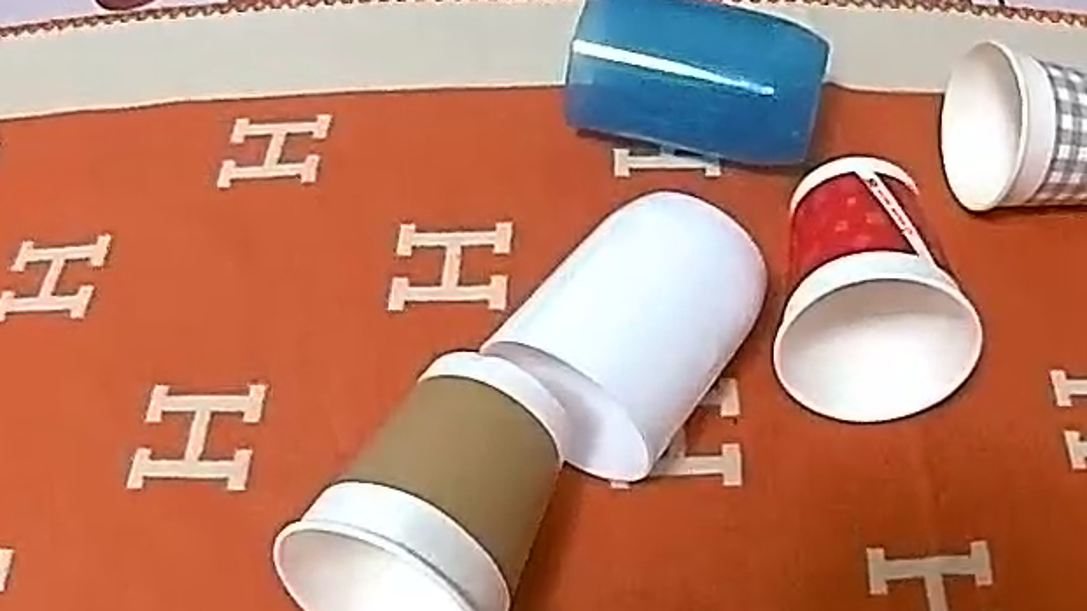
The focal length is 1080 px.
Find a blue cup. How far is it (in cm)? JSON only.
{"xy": [695, 90], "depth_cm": 43.3}
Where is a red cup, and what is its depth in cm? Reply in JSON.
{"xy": [867, 317], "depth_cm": 37.5}
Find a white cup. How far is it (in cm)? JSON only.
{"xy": [648, 326], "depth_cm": 35.4}
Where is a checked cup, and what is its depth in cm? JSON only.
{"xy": [1059, 128], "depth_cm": 40.9}
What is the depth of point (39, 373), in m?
0.40
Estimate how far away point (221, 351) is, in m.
0.41
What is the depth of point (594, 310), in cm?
35.4
